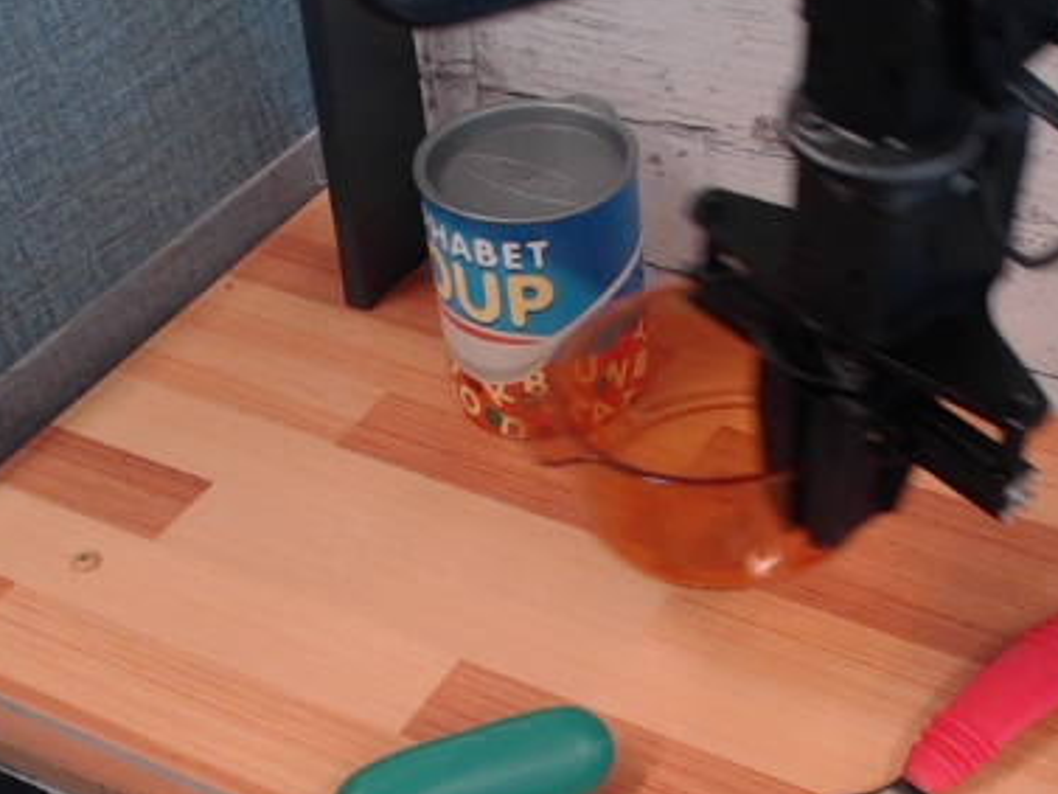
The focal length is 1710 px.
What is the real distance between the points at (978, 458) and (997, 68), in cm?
8.3
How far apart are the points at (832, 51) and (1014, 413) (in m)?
0.081
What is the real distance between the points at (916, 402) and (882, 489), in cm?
3.8
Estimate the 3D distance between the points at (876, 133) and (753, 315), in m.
0.075
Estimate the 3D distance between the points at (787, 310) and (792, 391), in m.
0.019
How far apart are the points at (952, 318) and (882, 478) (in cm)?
5.1
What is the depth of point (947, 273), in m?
0.370
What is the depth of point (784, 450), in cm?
40.4
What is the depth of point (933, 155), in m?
0.334
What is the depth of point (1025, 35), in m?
0.329
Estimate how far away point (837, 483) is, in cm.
39.4
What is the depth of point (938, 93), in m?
0.329
